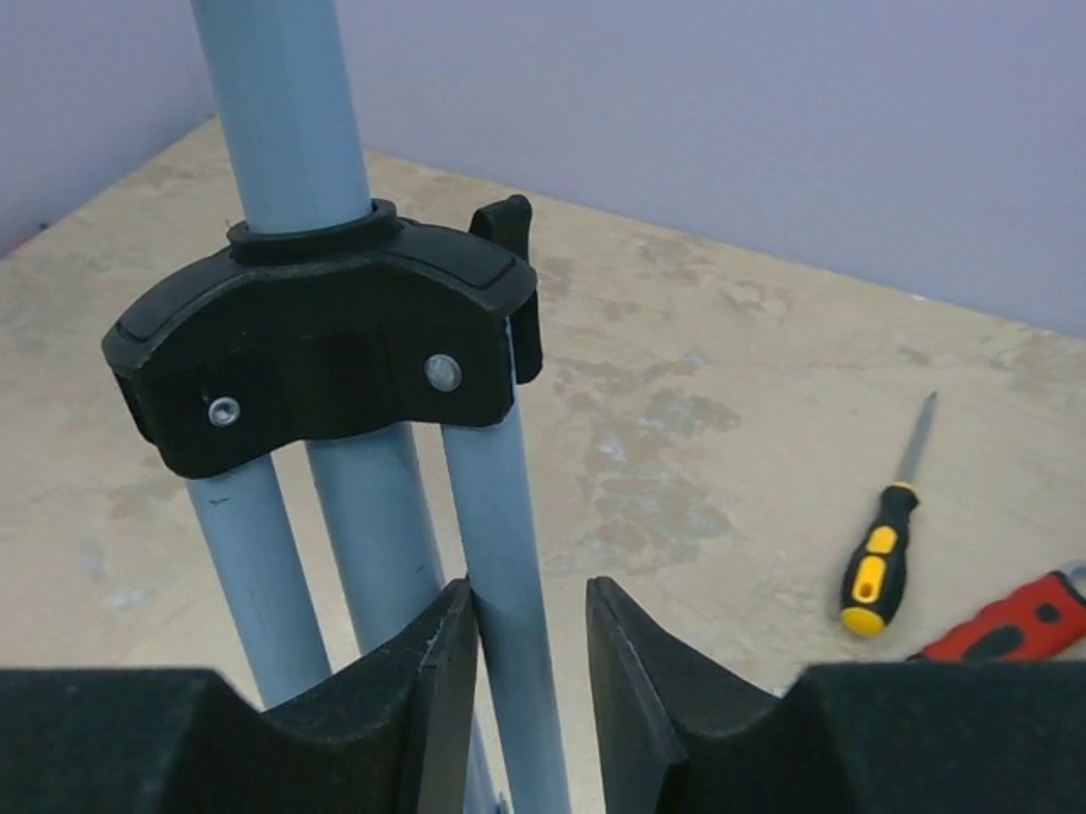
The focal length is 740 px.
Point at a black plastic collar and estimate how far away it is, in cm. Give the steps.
Position in the image: (321, 348)
Edge pixels: (113, 371), (535, 292)
Apparent span = √((535 − 113)² + (371 − 292)²) = 429 px
Actual span ≈ 6.0 cm
Distance from the camera = focal length × actual span / apparent span = 740 × 6.0 / 429 = 10.3 cm
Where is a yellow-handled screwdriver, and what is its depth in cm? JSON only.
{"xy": [884, 568], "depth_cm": 38.4}
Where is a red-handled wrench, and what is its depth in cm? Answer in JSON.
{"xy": [1024, 619], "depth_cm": 38.0}
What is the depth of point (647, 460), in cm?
46.8
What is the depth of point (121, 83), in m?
0.680
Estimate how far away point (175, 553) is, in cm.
42.8
